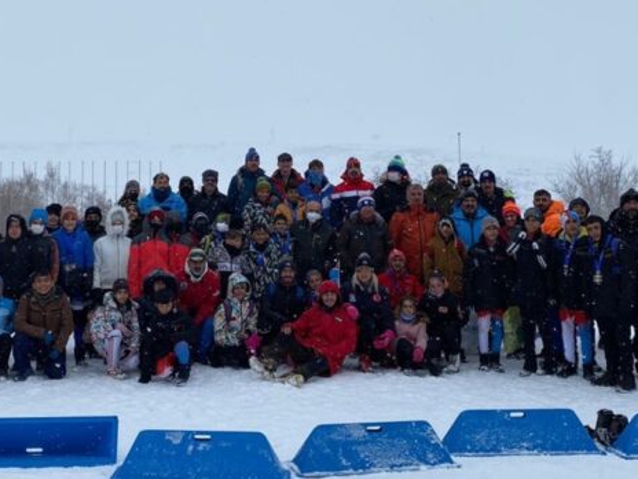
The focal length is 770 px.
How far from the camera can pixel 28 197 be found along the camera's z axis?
4946 cm

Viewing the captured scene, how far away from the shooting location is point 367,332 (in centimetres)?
828

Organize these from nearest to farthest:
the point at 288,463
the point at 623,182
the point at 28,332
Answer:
the point at 288,463 → the point at 28,332 → the point at 623,182

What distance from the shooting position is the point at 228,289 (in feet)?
27.2

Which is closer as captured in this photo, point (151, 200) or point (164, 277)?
point (164, 277)

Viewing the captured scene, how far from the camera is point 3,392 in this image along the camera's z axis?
699cm

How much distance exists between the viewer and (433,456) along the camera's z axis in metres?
5.11

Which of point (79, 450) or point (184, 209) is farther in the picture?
point (184, 209)

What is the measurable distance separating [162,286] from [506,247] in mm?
3736

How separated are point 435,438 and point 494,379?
304 centimetres

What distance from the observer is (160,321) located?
25.4 ft

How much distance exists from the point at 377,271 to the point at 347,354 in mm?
1239

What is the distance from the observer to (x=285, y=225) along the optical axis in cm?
881

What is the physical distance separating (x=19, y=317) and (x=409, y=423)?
4.39 meters

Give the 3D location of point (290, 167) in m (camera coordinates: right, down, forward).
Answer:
(-0.38, -0.97, 10.32)

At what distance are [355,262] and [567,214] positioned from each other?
2317 mm

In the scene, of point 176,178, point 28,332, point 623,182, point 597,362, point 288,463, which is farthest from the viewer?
point 176,178

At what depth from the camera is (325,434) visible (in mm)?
5060

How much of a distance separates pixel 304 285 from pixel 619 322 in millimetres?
3215

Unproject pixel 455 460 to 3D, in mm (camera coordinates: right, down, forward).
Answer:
(910, 1477, 5240)

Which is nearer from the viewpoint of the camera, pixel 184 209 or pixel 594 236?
pixel 594 236

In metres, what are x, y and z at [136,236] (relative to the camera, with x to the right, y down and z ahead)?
(-2.13, -0.04, 8.86)

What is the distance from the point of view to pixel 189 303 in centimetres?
844
